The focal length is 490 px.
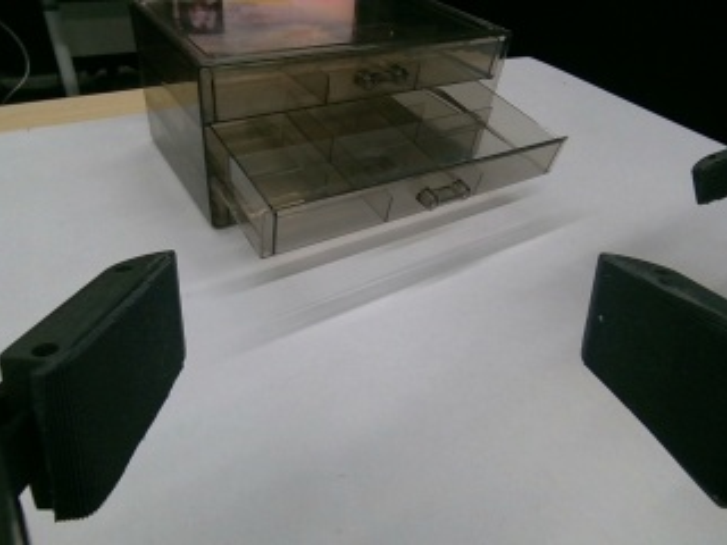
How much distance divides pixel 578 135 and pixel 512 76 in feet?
0.50

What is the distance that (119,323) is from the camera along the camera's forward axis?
0.08 metres

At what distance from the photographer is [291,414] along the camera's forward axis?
22.3 cm

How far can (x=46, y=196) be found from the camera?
31.7 centimetres

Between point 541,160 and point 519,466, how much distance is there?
212 millimetres

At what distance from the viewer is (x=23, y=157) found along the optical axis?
0.35 meters

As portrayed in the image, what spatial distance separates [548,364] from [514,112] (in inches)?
7.53

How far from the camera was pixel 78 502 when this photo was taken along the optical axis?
69 millimetres

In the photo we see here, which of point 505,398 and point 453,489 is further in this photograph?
point 505,398

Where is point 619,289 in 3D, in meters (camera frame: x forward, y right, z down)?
(0.094, 0.048, 0.003)

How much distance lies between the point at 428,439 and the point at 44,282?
217mm

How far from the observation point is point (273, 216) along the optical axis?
0.24 meters

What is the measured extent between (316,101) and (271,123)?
0.04 m

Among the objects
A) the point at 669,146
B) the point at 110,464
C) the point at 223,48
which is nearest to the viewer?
the point at 110,464

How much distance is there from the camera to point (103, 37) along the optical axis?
1439 mm

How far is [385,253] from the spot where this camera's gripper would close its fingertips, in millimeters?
208

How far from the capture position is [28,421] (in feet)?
0.21

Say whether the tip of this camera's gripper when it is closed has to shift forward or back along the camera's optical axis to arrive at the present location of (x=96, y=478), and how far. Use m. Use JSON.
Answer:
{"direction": "back", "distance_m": 0.040}

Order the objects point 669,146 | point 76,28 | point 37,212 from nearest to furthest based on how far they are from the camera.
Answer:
point 37,212 → point 669,146 → point 76,28

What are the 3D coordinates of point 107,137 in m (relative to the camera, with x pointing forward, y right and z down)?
(0.380, -0.200, -0.106)

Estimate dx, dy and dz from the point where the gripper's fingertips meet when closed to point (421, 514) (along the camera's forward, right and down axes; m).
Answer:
(0.086, 0.016, 0.095)

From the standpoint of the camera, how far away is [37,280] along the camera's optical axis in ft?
0.86

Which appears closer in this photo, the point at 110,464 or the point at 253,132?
the point at 110,464

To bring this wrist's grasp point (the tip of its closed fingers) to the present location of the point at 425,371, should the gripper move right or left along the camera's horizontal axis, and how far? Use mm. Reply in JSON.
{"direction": "right", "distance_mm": 24}

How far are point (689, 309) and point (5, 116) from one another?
0.51 m

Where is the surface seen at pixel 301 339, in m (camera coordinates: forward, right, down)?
(0.257, -0.033, 0.035)

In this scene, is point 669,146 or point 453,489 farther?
point 669,146
